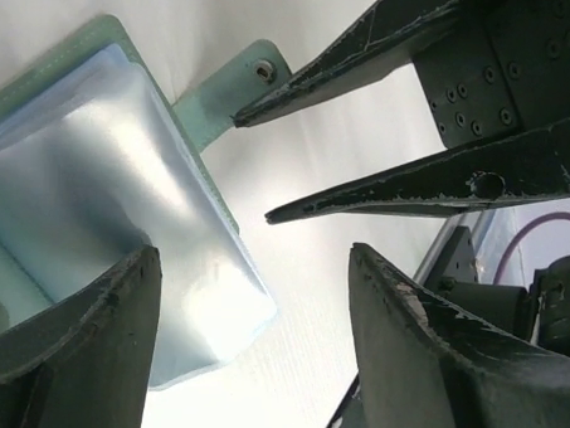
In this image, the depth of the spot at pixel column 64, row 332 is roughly 86 millimetres.
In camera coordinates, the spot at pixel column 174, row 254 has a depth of 160 millimetres.
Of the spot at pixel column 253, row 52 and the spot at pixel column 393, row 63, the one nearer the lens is the spot at pixel column 393, row 63.
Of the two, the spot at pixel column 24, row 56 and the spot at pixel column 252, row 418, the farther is the spot at pixel column 252, row 418.
